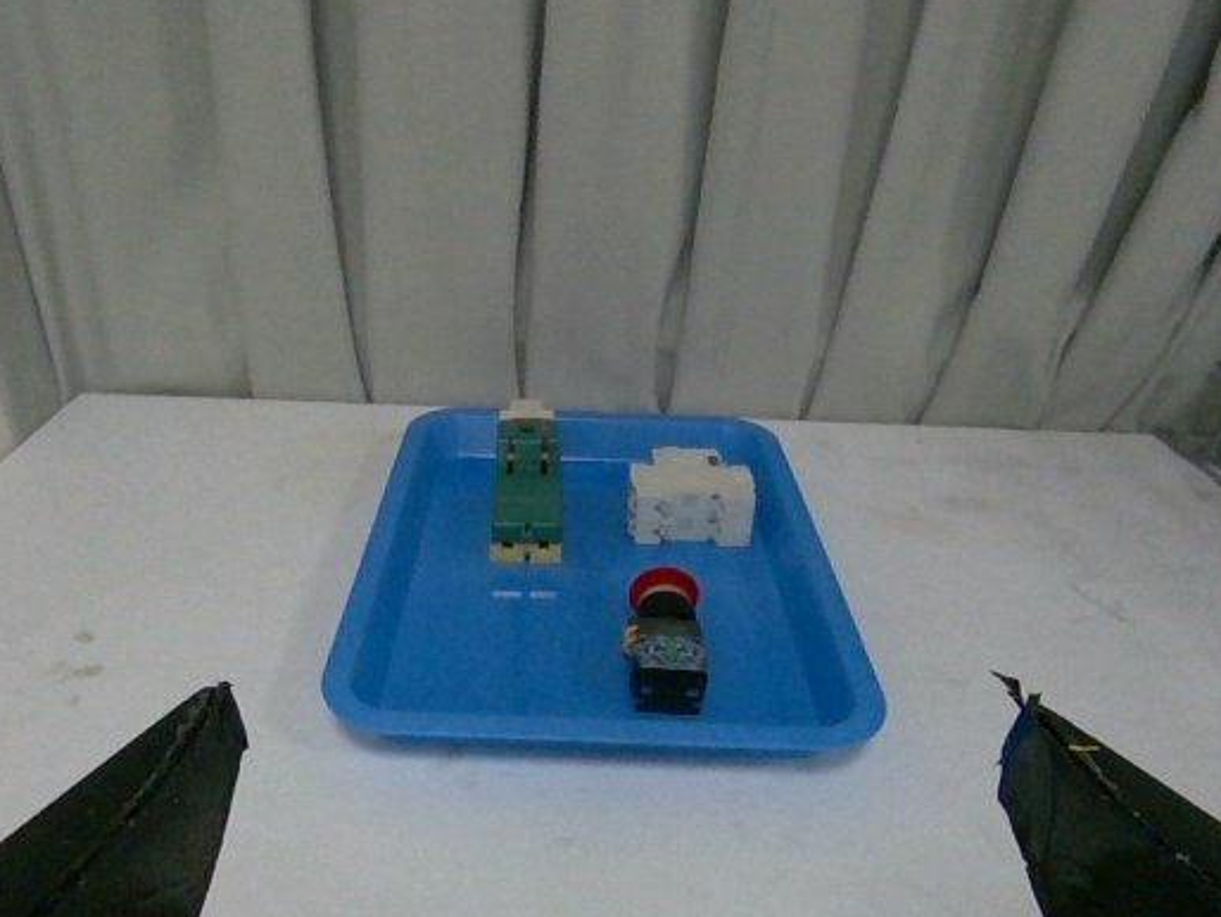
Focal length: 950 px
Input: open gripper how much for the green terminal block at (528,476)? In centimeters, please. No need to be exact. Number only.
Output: 4
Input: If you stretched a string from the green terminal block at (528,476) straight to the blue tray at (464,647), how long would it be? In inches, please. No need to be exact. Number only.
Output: 5
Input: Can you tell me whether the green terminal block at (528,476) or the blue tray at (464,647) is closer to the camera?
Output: blue tray
